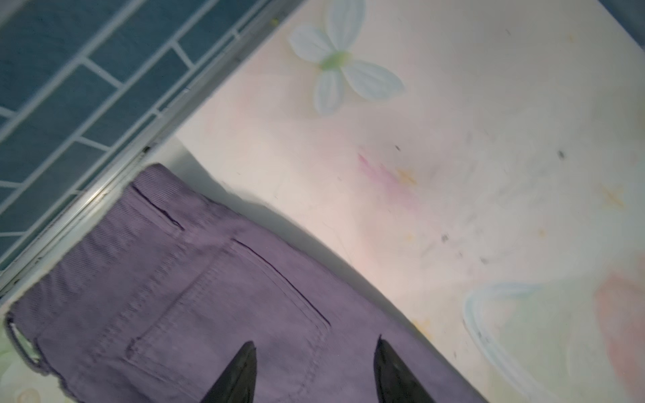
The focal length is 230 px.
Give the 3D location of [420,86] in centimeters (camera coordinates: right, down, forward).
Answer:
(10.2, -11.7, 21.8)

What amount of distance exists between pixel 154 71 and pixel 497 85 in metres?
0.338

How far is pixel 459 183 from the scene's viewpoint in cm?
21.7

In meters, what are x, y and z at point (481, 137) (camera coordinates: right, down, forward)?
(0.161, -0.071, 0.218)

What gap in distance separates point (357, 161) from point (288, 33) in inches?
5.27

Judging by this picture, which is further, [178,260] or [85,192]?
[85,192]

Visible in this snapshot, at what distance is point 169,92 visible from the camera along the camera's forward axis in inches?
9.99

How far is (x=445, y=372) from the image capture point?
0.215 metres

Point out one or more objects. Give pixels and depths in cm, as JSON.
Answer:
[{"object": "back pocket", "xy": [216, 306], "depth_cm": 20.4}]

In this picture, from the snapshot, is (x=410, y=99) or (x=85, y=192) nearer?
(x=410, y=99)

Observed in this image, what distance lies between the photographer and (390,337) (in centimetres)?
21.4

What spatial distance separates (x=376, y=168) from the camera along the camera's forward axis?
0.217 metres

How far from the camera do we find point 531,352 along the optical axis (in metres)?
0.216

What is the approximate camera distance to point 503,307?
0.216 meters

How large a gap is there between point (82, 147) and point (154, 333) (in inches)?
7.45

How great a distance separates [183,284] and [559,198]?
1.184ft

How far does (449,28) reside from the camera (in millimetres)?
220

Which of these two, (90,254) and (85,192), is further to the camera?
(85,192)
